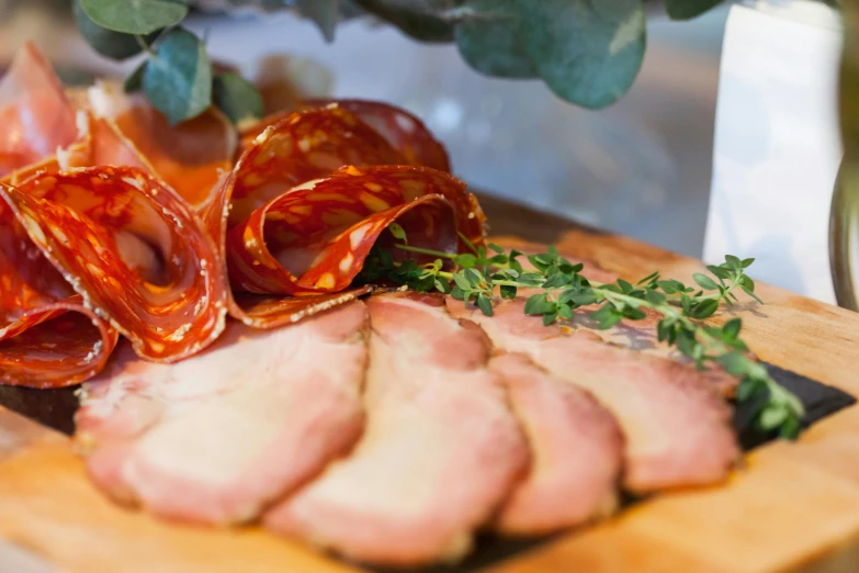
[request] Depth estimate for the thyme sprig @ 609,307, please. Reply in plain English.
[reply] I'd say 27.8cm.
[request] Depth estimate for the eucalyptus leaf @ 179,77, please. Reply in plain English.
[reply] I'd say 35.8cm.
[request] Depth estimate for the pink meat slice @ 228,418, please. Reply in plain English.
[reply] I'd say 25.4cm.
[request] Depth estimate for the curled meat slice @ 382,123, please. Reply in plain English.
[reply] I'd say 36.5cm.
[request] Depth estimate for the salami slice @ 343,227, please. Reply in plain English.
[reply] I'd say 31.1cm.
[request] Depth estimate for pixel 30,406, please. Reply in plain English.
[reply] I'd say 27.3cm.
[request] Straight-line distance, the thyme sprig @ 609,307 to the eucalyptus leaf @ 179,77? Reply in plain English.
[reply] Around 14.6cm.
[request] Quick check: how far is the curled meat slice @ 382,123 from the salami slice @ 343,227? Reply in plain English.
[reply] About 6.3cm apart.
